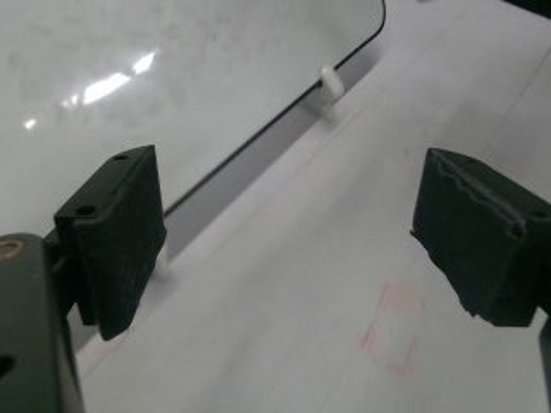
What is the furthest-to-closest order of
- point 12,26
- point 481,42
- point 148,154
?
point 481,42 → point 12,26 → point 148,154

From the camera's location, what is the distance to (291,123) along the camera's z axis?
0.28 metres

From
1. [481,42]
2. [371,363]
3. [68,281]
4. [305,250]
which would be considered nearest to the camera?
[68,281]

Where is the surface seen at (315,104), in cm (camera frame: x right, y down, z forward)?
(3.0, -7.7, 28.0)

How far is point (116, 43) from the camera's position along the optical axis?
0.18m

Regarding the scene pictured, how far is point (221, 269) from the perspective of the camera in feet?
0.68

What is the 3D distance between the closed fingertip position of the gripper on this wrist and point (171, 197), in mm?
100

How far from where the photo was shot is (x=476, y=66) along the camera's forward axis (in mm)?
354

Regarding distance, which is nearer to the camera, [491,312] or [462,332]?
[491,312]

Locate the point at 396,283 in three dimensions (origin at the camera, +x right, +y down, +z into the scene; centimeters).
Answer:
(7.0, 4.4, 21.6)

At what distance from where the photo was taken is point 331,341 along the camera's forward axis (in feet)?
0.63

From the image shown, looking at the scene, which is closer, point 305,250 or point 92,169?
point 92,169

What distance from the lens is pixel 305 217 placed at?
0.23 meters

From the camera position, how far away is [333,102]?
11.33 inches

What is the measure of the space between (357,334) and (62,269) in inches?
6.26

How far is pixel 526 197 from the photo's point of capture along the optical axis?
0.08m

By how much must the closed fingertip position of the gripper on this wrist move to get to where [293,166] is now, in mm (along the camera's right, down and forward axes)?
(10, -23, 149)

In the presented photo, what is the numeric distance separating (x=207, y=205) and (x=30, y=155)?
0.10 m

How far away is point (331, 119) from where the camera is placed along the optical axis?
28.5 cm

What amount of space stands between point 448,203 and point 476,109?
0.27m

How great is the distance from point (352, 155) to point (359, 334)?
0.13m

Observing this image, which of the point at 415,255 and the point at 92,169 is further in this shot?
the point at 415,255

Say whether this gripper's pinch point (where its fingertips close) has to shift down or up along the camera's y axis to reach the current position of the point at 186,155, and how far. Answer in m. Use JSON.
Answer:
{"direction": "up", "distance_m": 0.022}

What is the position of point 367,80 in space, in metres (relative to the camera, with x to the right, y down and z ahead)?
(0.079, -0.108, 0.321)

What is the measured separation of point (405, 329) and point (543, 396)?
0.239ft

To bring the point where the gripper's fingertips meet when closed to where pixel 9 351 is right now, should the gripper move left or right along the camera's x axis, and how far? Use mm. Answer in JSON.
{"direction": "left", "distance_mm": 39}

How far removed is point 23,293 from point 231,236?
0.16 metres
